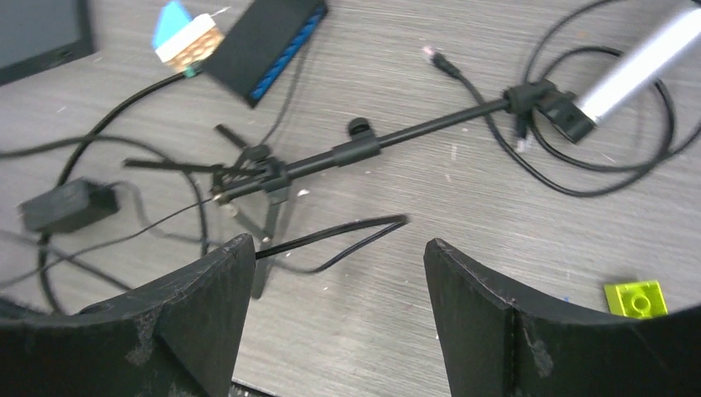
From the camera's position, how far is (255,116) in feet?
1.249

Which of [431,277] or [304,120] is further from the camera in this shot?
[304,120]

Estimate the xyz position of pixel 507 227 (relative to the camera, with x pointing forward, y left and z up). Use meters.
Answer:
(0.327, -0.148, -0.023)

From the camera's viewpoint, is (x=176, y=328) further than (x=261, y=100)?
No

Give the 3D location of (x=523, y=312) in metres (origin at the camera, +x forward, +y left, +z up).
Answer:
(0.071, -0.036, -0.022)

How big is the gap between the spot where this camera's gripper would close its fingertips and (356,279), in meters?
0.196

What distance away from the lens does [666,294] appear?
300 millimetres

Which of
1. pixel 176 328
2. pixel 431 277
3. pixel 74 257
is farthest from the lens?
pixel 74 257

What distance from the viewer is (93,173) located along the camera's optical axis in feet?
1.299

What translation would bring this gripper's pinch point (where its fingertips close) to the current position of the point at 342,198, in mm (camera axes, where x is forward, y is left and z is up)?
(203, 0, 23)

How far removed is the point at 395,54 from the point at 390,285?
0.771ft

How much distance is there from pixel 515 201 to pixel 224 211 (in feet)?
0.934

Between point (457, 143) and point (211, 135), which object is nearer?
point (457, 143)

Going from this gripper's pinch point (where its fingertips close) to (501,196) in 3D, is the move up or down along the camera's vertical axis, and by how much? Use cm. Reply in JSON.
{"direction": "up", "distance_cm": 2.4}

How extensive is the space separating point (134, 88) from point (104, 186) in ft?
0.395

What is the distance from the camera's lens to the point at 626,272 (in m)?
0.308

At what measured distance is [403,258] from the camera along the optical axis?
33.5cm

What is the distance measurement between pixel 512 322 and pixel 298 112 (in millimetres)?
335

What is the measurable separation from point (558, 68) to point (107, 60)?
1.629 feet

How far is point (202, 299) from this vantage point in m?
0.095

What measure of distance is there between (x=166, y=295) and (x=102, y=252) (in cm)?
36.6

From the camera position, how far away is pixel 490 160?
340 mm

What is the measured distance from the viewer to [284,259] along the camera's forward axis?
350mm

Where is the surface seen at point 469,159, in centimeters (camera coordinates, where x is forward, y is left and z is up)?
(34.3, -11.8, 4.2)

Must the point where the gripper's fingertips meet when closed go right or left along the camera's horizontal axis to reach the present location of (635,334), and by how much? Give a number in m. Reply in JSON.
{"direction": "right", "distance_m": 0.040}

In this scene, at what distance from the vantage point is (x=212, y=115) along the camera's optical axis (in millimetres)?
388

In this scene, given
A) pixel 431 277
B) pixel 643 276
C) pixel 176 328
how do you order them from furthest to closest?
pixel 643 276 > pixel 431 277 > pixel 176 328
